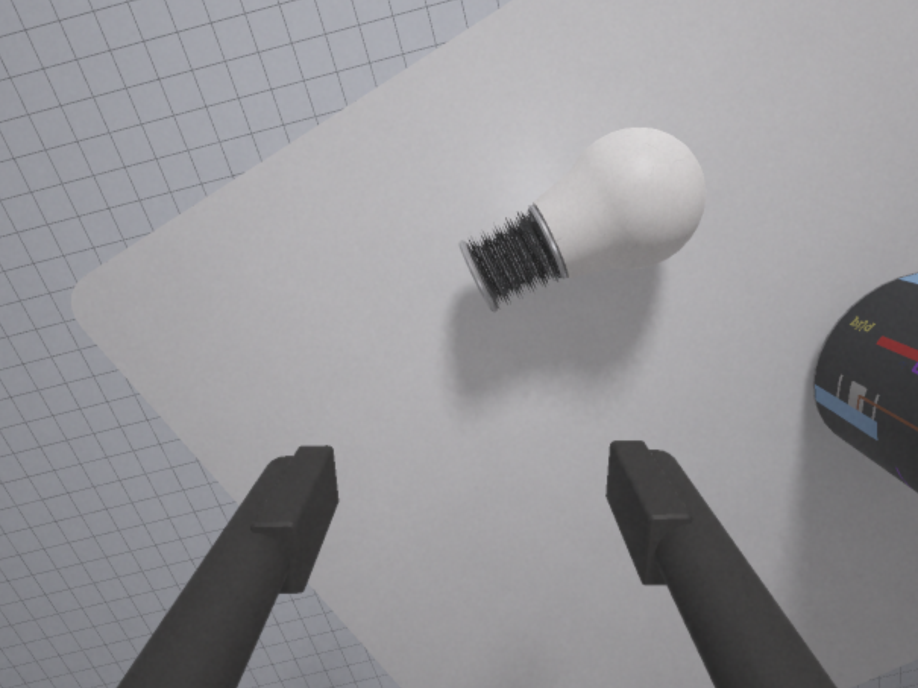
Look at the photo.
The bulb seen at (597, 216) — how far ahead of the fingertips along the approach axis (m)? 0.049
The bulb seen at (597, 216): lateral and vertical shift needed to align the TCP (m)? 0.035 to the right and 0.049 up
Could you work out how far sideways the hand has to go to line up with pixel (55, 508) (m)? 0.166 to the left
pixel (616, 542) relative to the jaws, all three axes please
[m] 0.063 to the right, 0.094 down and 0.087 forward
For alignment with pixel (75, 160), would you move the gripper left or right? left
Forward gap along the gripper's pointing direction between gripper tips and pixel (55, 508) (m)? 0.081
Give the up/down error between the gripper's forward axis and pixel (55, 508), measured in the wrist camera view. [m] 0.067 down
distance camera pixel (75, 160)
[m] 0.164
